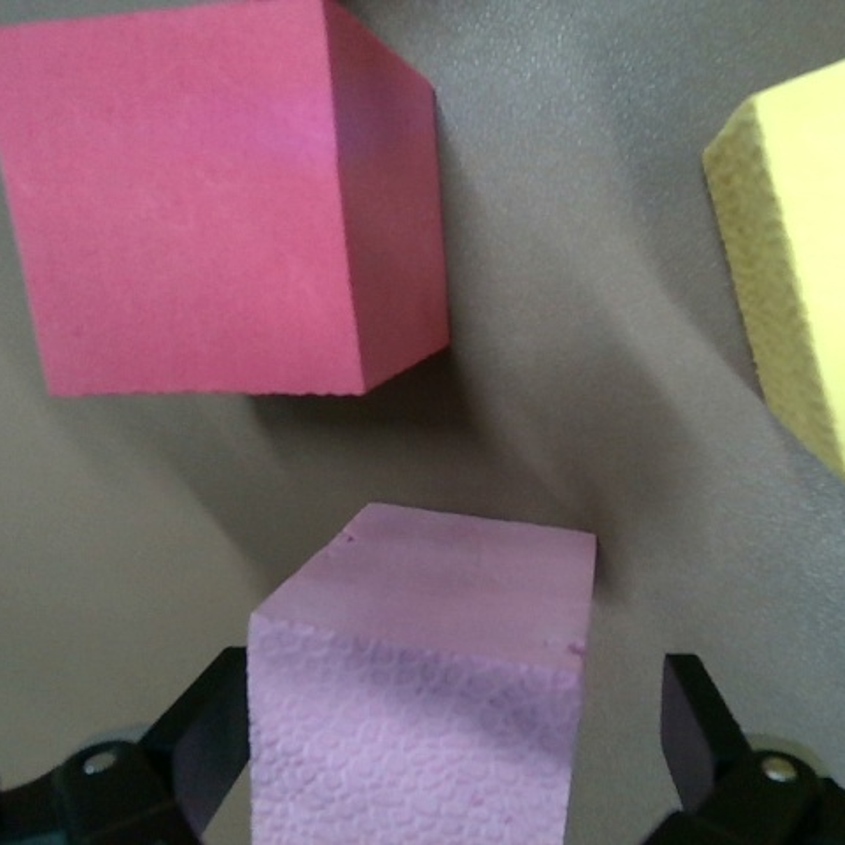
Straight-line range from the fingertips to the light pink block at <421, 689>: 0.05 m.
